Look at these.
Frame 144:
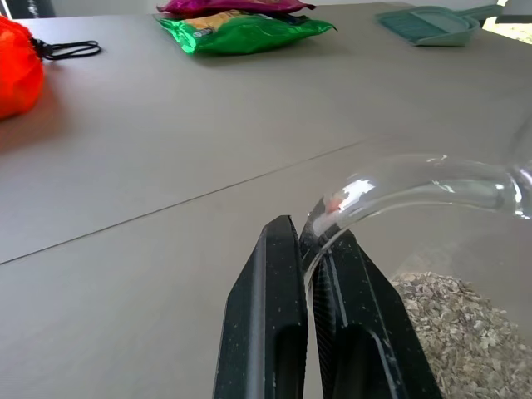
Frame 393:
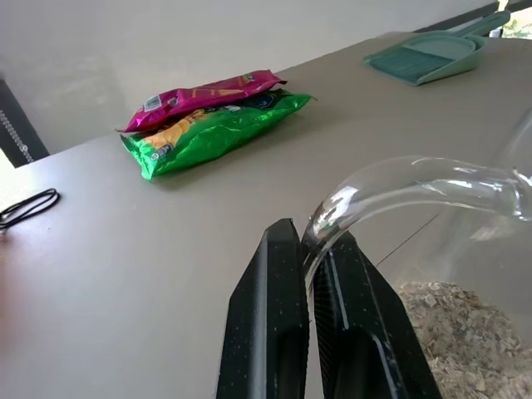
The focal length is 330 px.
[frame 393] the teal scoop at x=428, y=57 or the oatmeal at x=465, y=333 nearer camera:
the oatmeal
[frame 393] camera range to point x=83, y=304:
21.5 cm
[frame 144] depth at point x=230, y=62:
38.1 cm
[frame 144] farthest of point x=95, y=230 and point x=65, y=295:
point x=95, y=230
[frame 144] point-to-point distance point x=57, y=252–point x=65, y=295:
2.8 cm
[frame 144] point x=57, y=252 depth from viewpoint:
16.7 cm
